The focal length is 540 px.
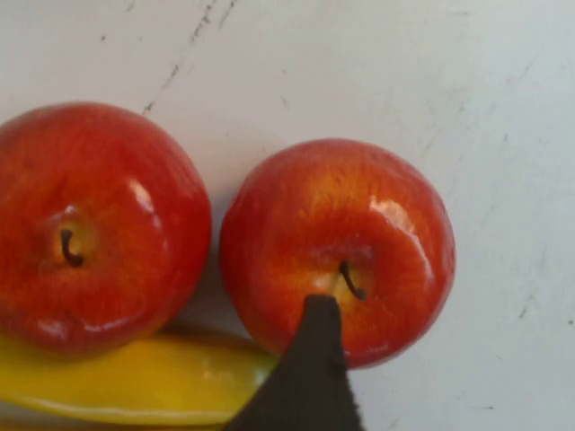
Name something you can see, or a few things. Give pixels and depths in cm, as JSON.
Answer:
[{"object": "banana", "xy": [118, 387], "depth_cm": 19.5}]

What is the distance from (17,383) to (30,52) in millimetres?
120

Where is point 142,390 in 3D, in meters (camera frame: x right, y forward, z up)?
(-0.051, 0.197, -0.060)

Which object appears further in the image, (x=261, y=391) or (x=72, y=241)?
(x=72, y=241)

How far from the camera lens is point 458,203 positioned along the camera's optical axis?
0.229 metres

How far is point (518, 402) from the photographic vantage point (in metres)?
0.248

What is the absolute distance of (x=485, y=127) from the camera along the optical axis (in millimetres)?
224

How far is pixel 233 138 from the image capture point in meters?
0.216

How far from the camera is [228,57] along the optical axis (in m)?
0.211

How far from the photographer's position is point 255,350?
213mm

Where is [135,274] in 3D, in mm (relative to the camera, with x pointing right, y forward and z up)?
(-43, 158, -15)

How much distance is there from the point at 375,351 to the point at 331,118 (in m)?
0.095

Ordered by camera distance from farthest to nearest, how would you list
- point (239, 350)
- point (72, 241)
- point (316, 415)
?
point (239, 350) > point (72, 241) > point (316, 415)

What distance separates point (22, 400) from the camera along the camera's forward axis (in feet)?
0.622

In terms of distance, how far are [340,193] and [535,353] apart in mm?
143

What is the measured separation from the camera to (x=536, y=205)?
9.12 inches

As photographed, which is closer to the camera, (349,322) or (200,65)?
(349,322)

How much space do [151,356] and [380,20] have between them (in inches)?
6.09
